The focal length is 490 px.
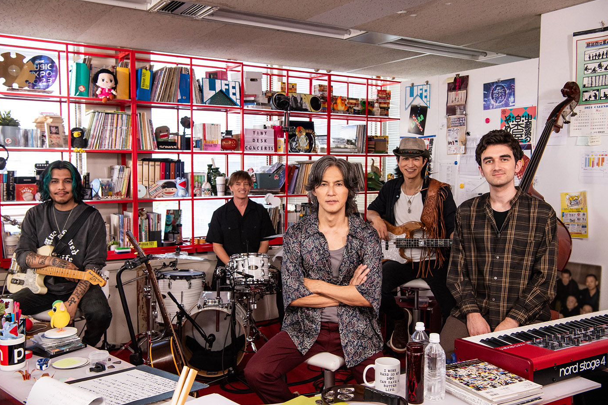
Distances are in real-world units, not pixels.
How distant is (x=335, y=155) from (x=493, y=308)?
3.43 m

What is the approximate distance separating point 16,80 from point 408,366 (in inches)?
153

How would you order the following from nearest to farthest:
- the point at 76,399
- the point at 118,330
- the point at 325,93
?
1. the point at 76,399
2. the point at 118,330
3. the point at 325,93

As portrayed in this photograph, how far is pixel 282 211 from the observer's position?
5199mm

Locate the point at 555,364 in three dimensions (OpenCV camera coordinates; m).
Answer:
(0.87, 0.56, 1.69)

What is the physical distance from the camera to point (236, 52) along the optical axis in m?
4.93

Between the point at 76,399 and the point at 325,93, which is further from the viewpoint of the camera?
the point at 325,93

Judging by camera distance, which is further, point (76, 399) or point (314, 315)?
point (314, 315)

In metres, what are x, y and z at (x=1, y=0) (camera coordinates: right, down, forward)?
(-2.04, -1.36, 3.28)

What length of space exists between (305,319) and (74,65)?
124 inches

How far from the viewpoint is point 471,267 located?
8.21 feet

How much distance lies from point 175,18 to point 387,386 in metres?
3.20

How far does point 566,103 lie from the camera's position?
10.3ft

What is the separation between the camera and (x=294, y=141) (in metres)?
5.26

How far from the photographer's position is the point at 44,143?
4.10 metres

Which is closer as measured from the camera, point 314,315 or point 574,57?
point 314,315

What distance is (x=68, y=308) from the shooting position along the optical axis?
10.5 ft

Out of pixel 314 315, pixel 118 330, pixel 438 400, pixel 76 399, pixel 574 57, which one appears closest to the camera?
pixel 76 399

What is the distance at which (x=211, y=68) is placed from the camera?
5.41 m

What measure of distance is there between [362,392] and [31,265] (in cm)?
263

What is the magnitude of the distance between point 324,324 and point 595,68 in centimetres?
249

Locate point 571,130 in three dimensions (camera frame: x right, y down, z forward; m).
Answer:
(1.82, -0.49, 3.32)

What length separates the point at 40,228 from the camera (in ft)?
11.2
